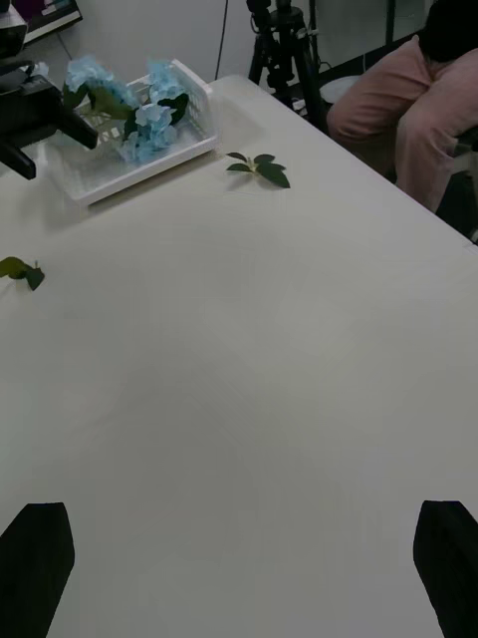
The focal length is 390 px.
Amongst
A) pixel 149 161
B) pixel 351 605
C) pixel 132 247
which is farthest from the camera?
pixel 149 161

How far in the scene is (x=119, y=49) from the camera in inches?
82.08

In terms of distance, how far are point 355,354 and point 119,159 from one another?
740mm

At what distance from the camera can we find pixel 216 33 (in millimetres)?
2184

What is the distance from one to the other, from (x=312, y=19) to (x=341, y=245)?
2369 mm

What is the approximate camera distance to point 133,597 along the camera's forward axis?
0.374m

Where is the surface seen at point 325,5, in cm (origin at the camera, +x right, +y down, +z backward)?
(52.7, -182.0, -223.7)

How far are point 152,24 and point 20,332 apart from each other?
7.004 ft

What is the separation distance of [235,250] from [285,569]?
450mm

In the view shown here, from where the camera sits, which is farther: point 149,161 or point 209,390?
point 149,161

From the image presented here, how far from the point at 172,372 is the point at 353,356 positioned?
0.765 feet

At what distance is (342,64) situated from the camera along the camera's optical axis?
97.78 inches

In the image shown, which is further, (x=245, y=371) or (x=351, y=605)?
(x=245, y=371)

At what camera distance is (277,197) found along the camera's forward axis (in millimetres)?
706

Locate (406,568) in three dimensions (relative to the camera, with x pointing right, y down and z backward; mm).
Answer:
(151, 217, -338)

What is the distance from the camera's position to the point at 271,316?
54.3 cm

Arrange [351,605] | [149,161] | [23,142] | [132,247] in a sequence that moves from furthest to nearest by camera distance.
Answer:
[149,161]
[132,247]
[23,142]
[351,605]

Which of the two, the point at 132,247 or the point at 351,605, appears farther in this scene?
the point at 132,247

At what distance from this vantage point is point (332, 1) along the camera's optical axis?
2.222m

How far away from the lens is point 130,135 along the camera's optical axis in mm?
830

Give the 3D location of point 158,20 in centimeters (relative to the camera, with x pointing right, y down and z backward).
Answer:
(-40.0, -159.6, -205.9)

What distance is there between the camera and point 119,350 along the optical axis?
57.1cm

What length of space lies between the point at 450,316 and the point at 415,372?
9.3 centimetres
